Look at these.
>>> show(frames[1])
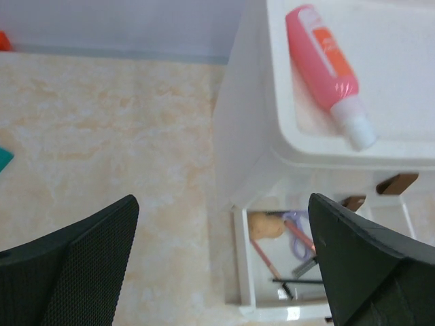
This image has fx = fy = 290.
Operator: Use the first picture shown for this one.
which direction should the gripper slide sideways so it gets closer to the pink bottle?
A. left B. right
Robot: B. right
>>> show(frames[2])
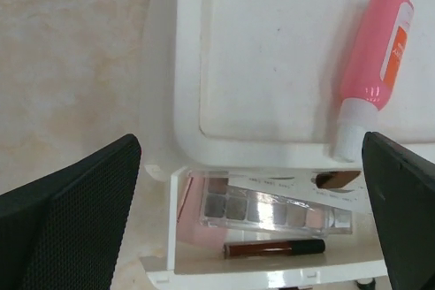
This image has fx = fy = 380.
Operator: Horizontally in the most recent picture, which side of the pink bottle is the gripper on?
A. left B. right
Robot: A. left
